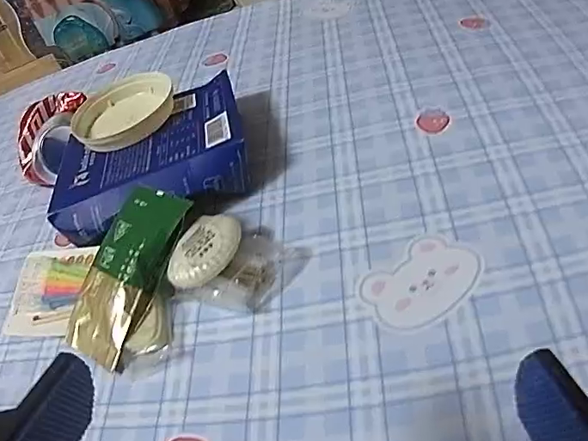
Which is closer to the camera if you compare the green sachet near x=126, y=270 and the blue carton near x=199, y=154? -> Pretty sure it's the green sachet.
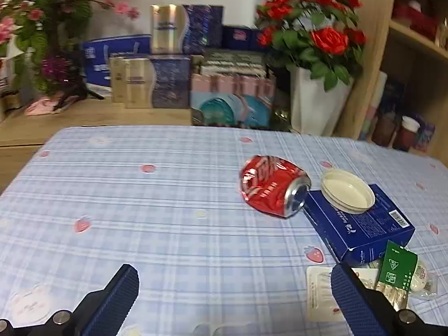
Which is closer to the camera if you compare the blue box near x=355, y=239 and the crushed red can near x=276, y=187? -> Pretty sure it's the blue box.
